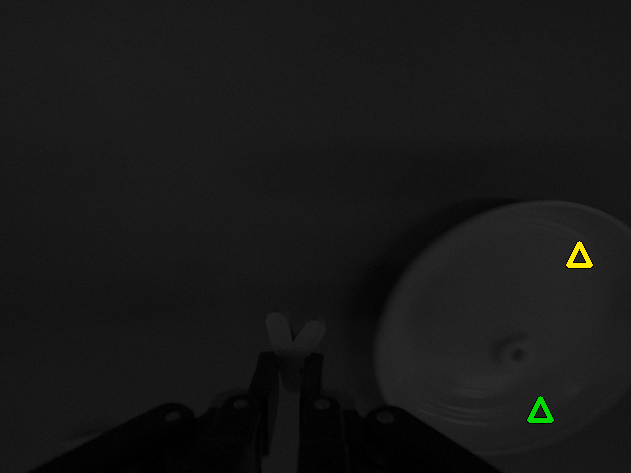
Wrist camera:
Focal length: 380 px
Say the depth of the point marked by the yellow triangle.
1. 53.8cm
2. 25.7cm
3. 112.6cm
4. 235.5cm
2.
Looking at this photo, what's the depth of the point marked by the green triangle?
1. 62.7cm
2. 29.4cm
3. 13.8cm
2.
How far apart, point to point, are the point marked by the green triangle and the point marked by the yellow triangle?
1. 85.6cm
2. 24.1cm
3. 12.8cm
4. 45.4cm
3.
